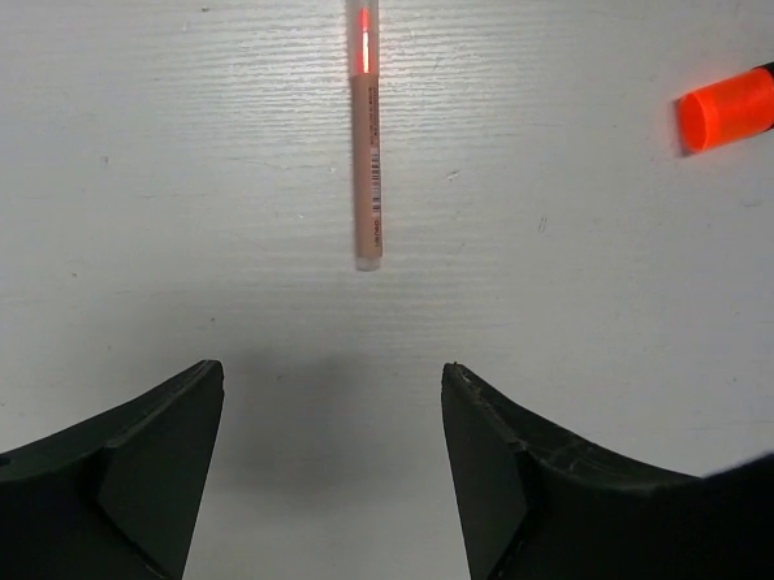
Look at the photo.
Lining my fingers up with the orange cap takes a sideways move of 0.17 m right.
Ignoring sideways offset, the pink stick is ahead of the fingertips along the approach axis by 0.12 m.
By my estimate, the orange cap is 0.22 m from the camera.
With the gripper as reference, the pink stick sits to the right.
